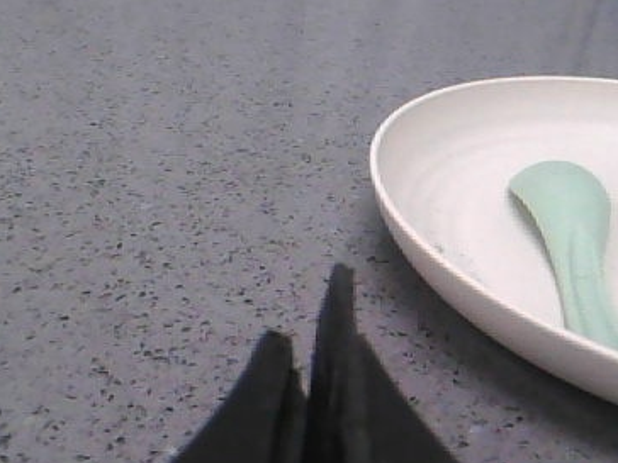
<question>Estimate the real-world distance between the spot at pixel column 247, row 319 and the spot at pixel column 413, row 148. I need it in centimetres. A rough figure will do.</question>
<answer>11 centimetres.</answer>
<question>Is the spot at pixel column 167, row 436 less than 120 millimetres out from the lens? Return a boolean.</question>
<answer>False</answer>
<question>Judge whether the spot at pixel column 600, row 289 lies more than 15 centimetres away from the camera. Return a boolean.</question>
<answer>True</answer>
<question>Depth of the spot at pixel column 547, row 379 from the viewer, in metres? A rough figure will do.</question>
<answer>0.24 metres.</answer>
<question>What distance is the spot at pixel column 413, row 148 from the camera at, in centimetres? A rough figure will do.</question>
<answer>33 centimetres.</answer>
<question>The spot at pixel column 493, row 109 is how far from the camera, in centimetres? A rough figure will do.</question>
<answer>36 centimetres.</answer>
